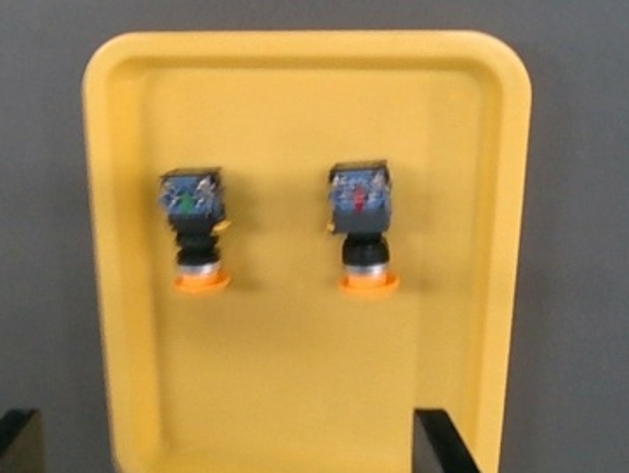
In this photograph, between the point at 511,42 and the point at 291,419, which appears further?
the point at 291,419

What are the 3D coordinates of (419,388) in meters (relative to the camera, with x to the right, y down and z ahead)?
(0.070, 0.102, 0.465)

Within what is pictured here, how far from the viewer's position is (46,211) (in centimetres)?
47.9

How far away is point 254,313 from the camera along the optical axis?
1.543ft

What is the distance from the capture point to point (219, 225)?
430 millimetres

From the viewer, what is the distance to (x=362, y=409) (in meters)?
0.477

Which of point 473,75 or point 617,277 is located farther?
point 617,277

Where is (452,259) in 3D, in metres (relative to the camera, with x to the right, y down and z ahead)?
(0.086, 0.014, 0.434)

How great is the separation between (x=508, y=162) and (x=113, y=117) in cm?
24.2

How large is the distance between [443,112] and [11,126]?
300 mm

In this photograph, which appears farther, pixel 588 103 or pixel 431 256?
pixel 431 256

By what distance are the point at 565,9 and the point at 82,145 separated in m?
0.319

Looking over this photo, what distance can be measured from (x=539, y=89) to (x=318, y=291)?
0.186m

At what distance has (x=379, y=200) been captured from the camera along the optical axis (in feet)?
1.308

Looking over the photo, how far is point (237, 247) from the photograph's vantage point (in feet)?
1.501

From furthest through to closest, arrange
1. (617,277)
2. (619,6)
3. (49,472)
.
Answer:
(49,472) > (617,277) > (619,6)

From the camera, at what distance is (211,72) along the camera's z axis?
42.3 cm

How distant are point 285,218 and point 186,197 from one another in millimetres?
67

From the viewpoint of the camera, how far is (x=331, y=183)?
408 millimetres

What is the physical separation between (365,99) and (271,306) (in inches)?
6.10

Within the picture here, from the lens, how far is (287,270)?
45.6cm

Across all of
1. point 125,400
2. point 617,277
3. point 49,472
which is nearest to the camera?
point 617,277

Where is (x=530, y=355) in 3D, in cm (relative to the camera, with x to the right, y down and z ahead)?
(13.7, 7.5, 44.5)
